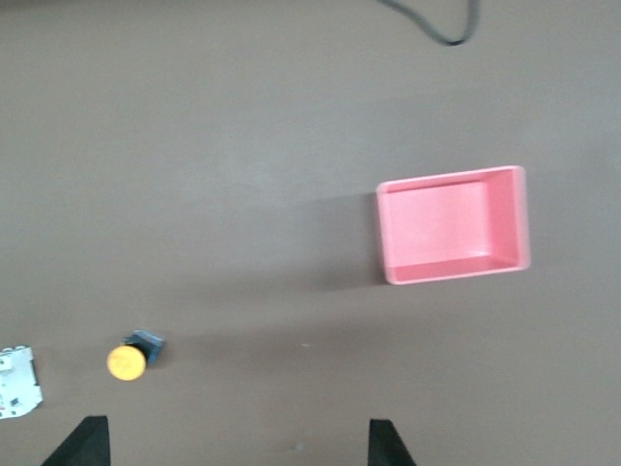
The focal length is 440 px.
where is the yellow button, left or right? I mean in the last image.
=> left
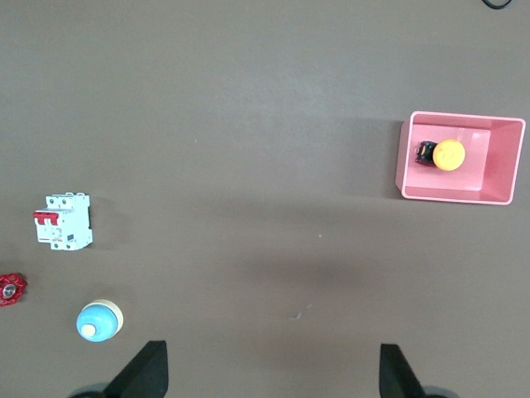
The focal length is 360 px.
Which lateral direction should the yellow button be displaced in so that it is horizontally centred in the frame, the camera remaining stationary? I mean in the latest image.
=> left
